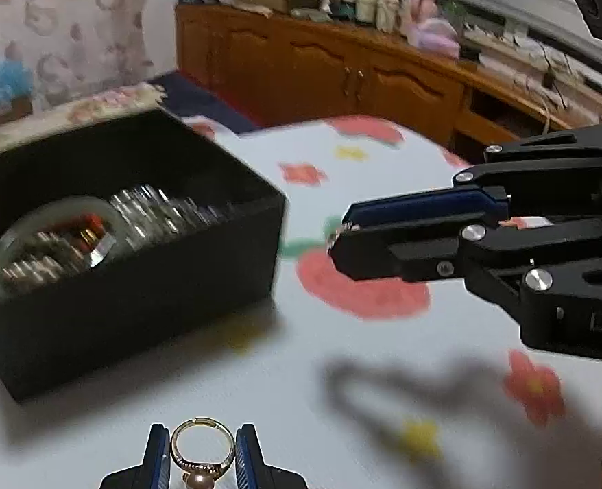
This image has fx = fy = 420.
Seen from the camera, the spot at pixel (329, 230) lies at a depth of 10.1 inches.
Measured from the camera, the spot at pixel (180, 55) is 81.9 inches away.
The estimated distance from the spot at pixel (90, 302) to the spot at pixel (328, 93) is 59.5 inches.
